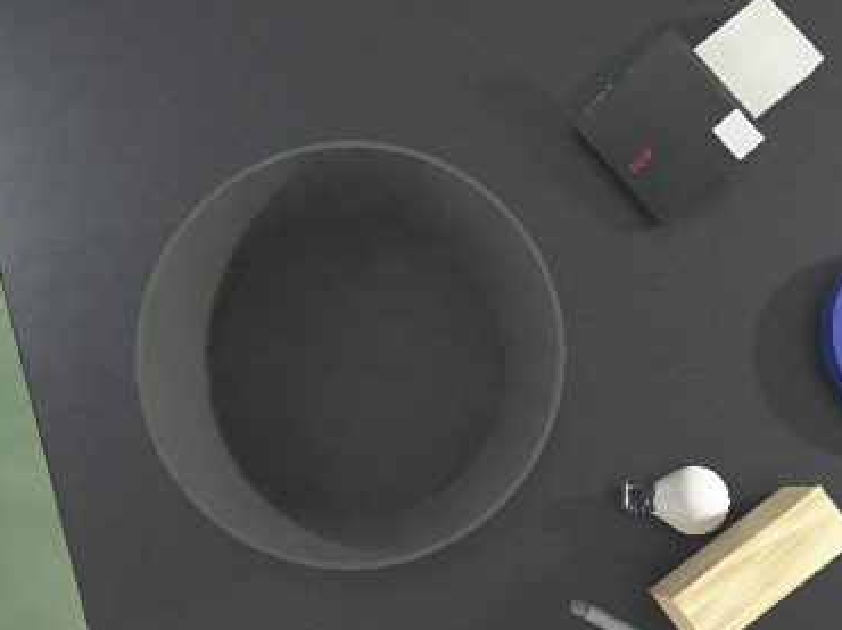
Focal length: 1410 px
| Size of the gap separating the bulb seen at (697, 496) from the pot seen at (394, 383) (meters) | 0.07 meters |
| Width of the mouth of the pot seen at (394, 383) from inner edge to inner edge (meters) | 0.21 meters |
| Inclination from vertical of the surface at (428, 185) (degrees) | 12 degrees |
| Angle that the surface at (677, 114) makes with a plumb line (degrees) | 53 degrees |
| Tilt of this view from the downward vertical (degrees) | 7 degrees |
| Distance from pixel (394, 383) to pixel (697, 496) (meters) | 0.18 meters |
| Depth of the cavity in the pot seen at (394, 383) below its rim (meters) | 0.09 meters |
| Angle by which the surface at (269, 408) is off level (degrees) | 0 degrees |
